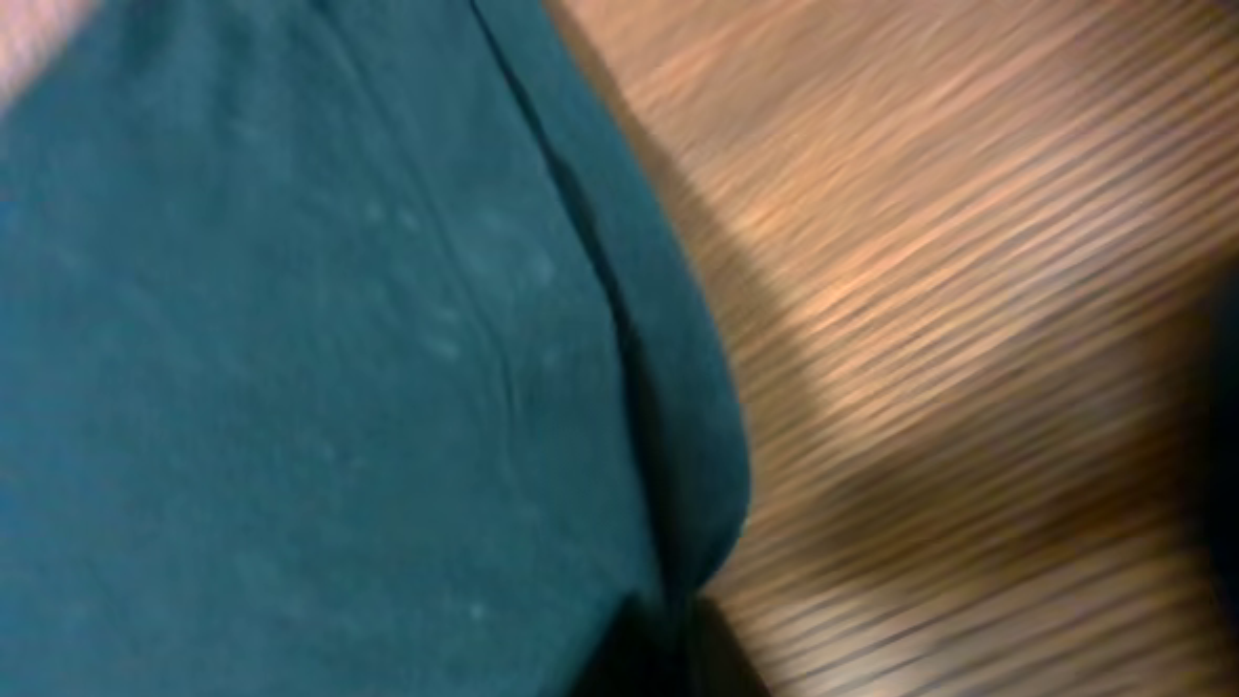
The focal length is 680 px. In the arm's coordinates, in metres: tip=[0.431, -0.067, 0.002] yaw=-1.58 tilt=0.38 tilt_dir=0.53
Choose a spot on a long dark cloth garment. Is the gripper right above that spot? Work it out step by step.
Long dark cloth garment: at (374, 450)
Going straight down, the gripper lands at: (676, 598)
Error right in the picture ~ -0.051 m
Error up in the picture ~ 0.021 m
Picture right, in the arm's axes = (cos(yaw), sin(yaw)) = (cos(-1.58), sin(-1.58)) = (-0.009, -1.000)
Picture up, in the arm's axes = (-sin(yaw), cos(yaw)) = (1.000, -0.009)
Move = error right * picture right + error up * picture up = -0.051 * (-0.009, -1.000) + 0.021 * (1.000, -0.009) = (0.021, 0.051) m
New position = tip + move = (0.431, -0.067) + (0.021, 0.051) = (0.452, -0.016) m
Length of the move = sqrt(0.021**2 + 0.051**2) = 0.055 m
Lined up (within 0.02 m)? 0.055 >= 0.02, so no
